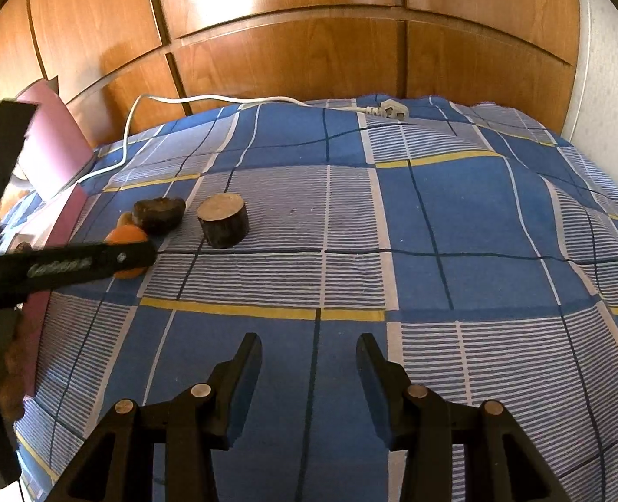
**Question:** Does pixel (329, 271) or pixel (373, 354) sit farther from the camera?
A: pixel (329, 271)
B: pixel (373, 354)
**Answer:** A

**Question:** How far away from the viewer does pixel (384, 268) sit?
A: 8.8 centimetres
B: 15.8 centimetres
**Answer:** B

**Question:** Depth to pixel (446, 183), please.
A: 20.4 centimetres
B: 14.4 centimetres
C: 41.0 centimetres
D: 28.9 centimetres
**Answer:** A

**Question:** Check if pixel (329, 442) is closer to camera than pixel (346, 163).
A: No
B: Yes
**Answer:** B

